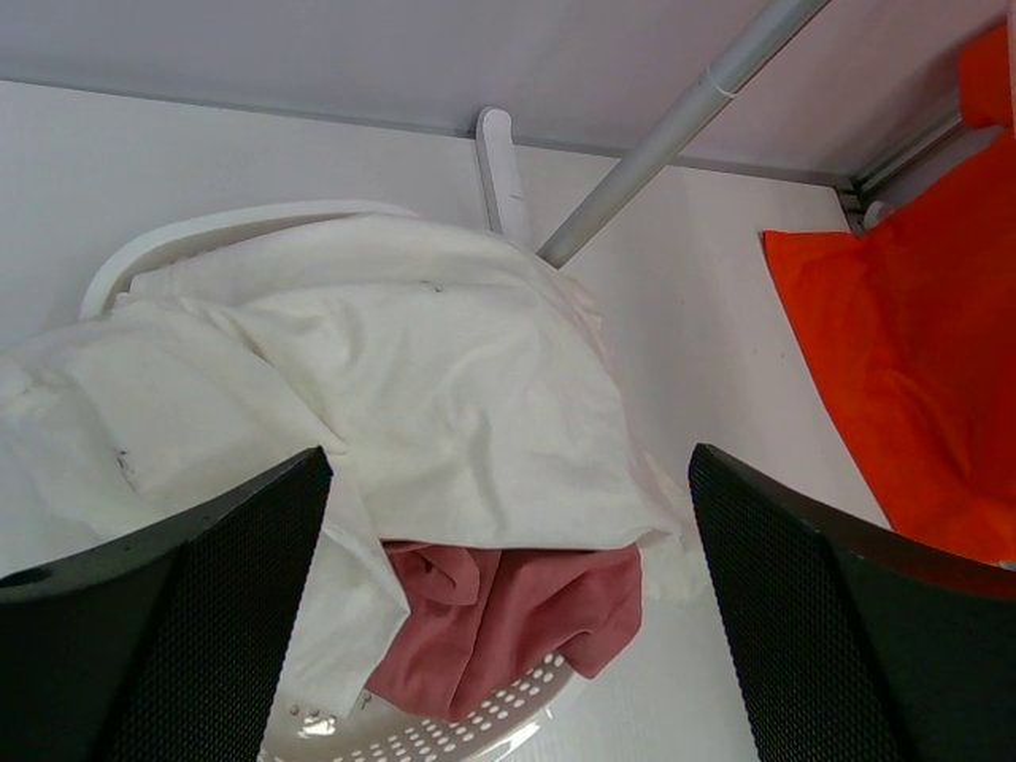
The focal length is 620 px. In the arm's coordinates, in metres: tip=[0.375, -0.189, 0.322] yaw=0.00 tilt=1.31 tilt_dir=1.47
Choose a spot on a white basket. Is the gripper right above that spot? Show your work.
White basket: pixel (302, 734)
Spot straight below the gripper: (384, 564)
Offset right in the picture ≈ -0.026 m
Offset up in the picture ≈ -0.086 m
Picture right, in the arm's axes = (cos(yaw), sin(yaw)) = (cos(0.00), sin(0.00)) = (1.000, 0.000)
Picture up, in the arm's axes = (-sin(yaw), cos(yaw)) = (0.000, 1.000)
Move = offset right * picture right + offset up * picture up = -0.026 * (1.000, 0.000) + (-0.086) * (0.000, 1.000) = (-0.026, -0.086) m
Goal = tip + move = (0.375, -0.189) + (-0.026, -0.086) = (0.349, -0.275) m
Distance to move = sqrt((-0.026)^2 + (-0.086)^2) = 0.090 m
Lined up (within 0.02 m)? 0.090 >= 0.02, so no
